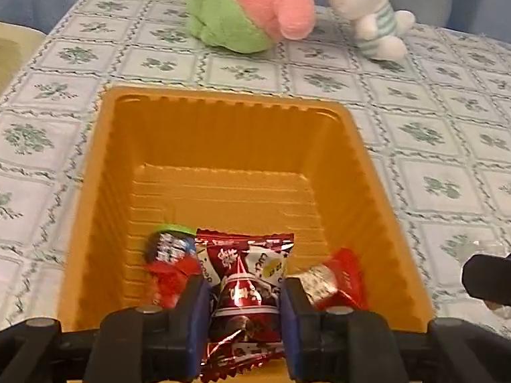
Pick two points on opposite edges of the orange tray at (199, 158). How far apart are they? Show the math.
True size: about 21.4 cm
Edge pixels: (78, 208), (390, 208)
Apparent size = 390 - 78 = 312 px
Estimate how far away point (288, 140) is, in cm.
44.4
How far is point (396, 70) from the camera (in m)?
0.67
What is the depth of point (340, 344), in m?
0.10
